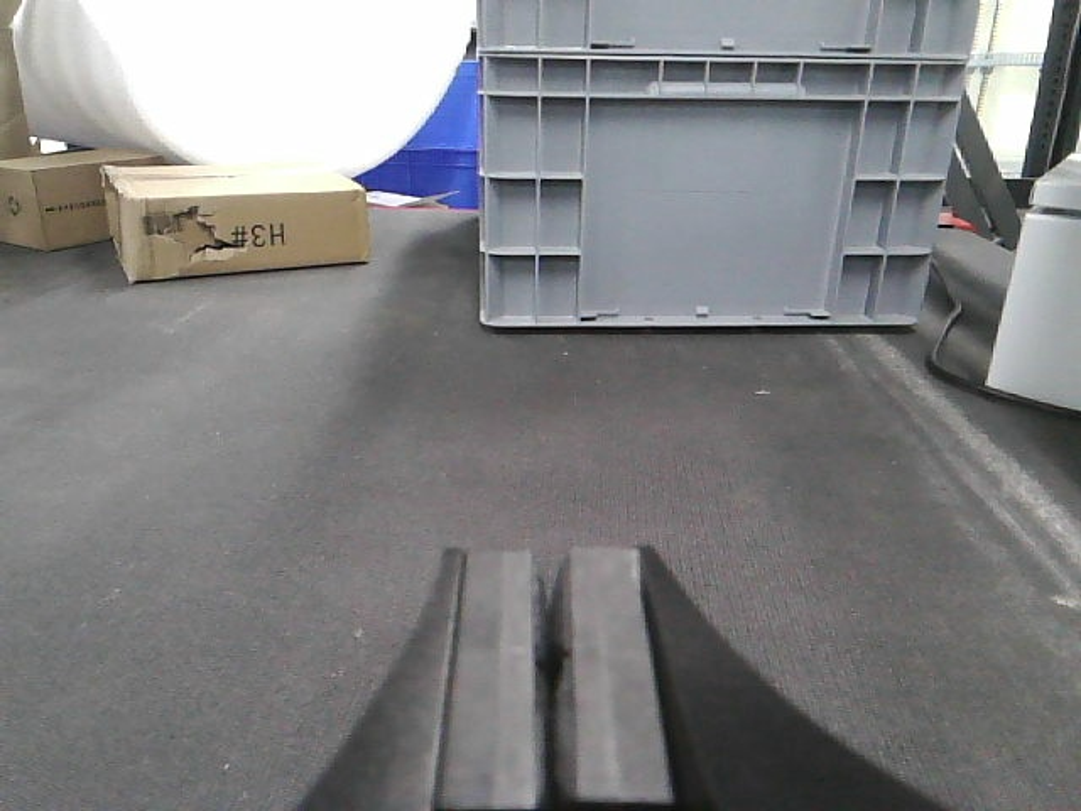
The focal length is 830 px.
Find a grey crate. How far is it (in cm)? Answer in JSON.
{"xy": [673, 190], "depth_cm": 70.5}
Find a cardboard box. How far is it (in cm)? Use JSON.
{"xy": [186, 220], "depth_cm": 87.4}
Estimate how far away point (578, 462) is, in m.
0.514
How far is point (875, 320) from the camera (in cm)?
74.1
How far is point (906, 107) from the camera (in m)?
0.687
